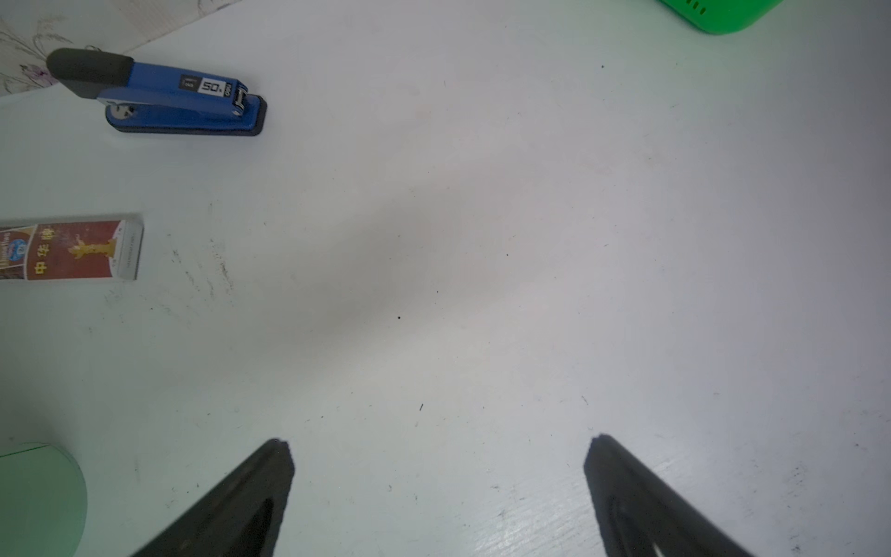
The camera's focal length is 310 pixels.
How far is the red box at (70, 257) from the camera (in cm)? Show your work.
Real size ≈ 4.7 cm
Edge pixels: (70, 222), (71, 278)
Size in the image = √((71 − 70)² + (278 − 222)²) = 56 px
Distance from the camera = focal length × real size ÷ size in the image = 310 × 4.7 ÷ 56 = 26.0 cm
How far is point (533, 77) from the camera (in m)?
0.285
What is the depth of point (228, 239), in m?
0.276
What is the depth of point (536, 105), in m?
0.279
